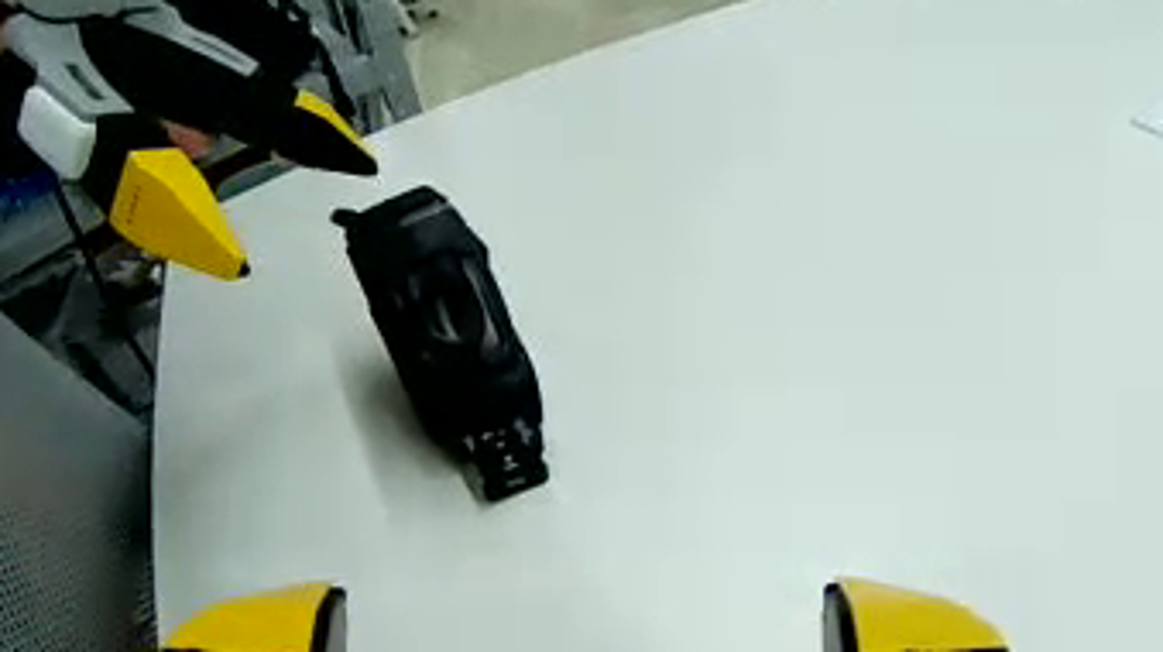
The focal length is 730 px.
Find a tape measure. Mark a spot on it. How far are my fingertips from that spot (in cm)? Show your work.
Where the fingertips would meet: pixel (611, 583), depth ≈ 12.5 cm
Tape measure: pixel (444, 334), depth ≈ 24.3 cm
Forward = object depth - fingertip depth = 24.3 - 12.5 = 11.8 cm
Right of the fingertips ≈ -5.4 cm
Down from the fingertips ≈ -3.4 cm
Straight-line distance = √(forward² + right² + down²) = √(11.8² + (-5.4)² + (-3.4)²) = 13.4 cm
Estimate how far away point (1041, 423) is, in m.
0.214
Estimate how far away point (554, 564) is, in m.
0.216
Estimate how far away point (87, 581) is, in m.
0.214
